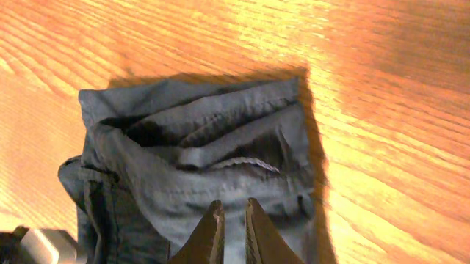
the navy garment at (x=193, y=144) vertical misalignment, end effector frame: 2.5cm down
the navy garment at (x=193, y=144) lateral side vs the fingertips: left
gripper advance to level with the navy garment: 11.2cm
